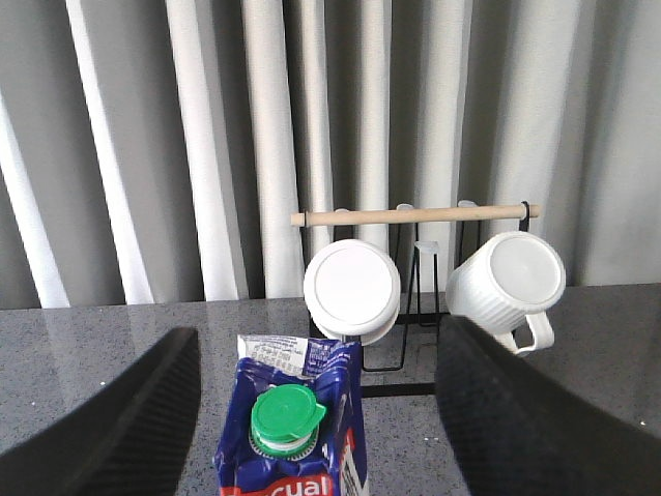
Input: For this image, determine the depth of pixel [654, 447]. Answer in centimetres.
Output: 6.9 cm
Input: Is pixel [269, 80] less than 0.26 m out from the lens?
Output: No
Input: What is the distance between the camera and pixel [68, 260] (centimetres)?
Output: 66.6 cm
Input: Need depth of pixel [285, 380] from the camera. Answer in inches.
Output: 9.9 in
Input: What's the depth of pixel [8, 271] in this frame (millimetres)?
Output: 704 mm
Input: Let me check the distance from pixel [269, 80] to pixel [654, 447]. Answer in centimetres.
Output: 53.4 cm
